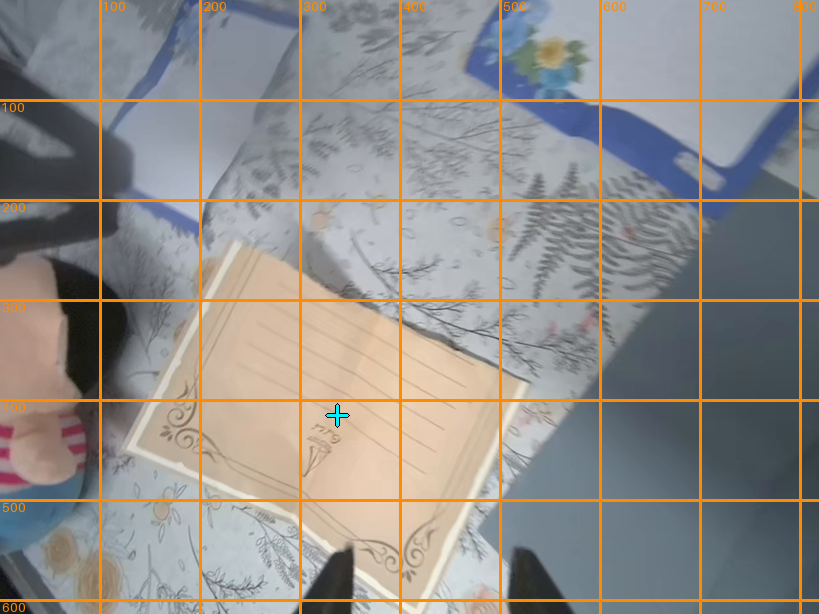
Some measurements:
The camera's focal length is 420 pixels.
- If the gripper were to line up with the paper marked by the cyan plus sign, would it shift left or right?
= left
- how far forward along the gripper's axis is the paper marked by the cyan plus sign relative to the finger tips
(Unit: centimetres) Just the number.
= 14.2
